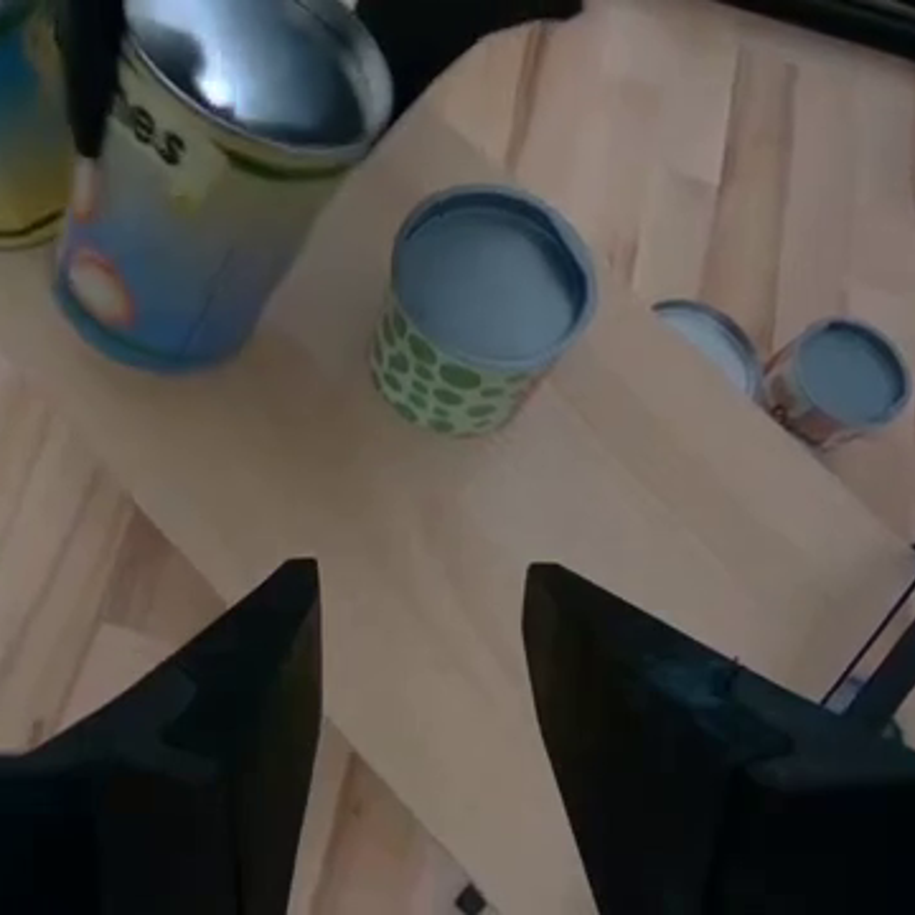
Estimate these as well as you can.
For the green-dotted can @ x=491, y=296, the width is 58 mm.
The estimated depth of the green-dotted can @ x=491, y=296 from the camera is 253 mm.
